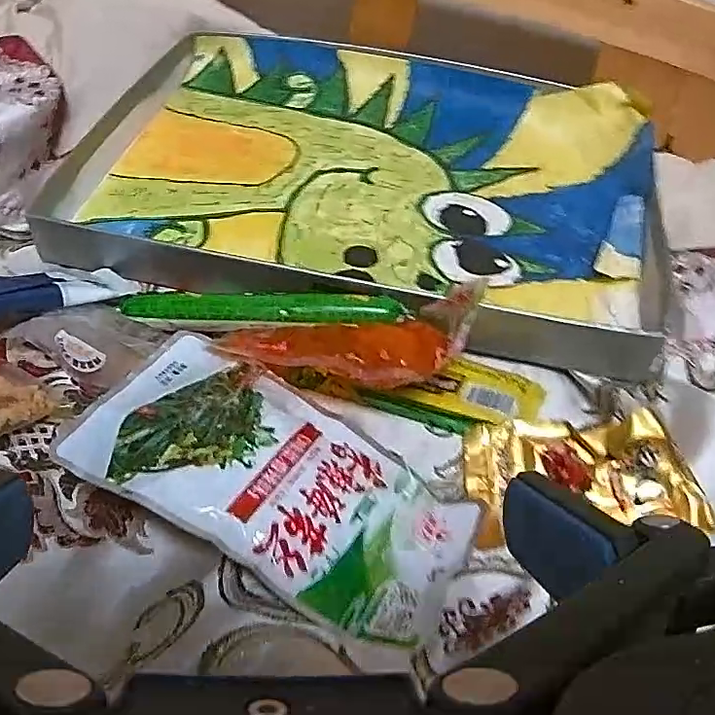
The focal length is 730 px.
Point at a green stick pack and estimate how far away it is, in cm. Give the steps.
Location: (260, 304)
Opposite edges: (117, 309), (411, 311)
Apparent span = sqrt((411 - 117)^2 + (311 - 309)^2) = 294 px
Real span ≈ 14.6 cm
Depth = focal length * real span / apparent span = 730 * 14.6 / 294 = 36.3 cm
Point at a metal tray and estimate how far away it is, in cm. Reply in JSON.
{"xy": [552, 339], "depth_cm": 33.5}
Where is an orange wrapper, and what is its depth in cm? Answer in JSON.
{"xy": [346, 350], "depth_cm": 30.8}
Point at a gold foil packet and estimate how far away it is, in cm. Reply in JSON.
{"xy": [591, 460], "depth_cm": 28.1}
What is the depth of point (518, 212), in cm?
44.1
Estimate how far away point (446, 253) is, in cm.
41.3
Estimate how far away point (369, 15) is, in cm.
53.1
